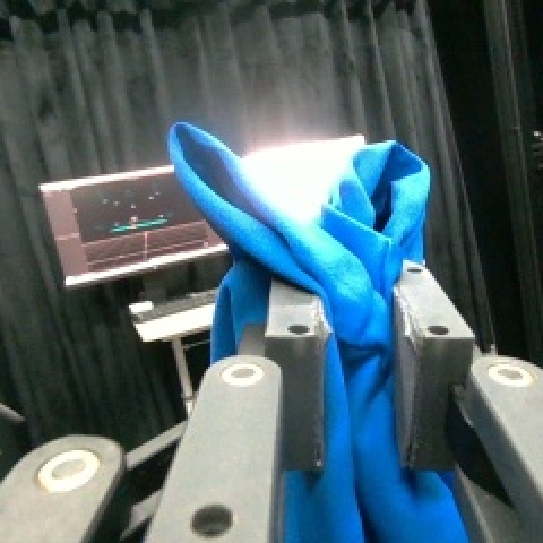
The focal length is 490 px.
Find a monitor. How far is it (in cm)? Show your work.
Position in the image: (127, 220)
Edges: (123, 172), (144, 271)
Size in the image = √((144 − 123)² + (271 − 172)²) = 101 px
True size ≈ 34.2 cm
Distance from the camera = focal length × true size ÷ size in the image = 490 × 34.2 ÷ 101 = 165.9 cm
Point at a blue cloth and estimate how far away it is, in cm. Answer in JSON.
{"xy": [367, 501], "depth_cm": 8.9}
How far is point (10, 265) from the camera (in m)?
1.716
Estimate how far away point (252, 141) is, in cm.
203.9
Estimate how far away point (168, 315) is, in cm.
156.2
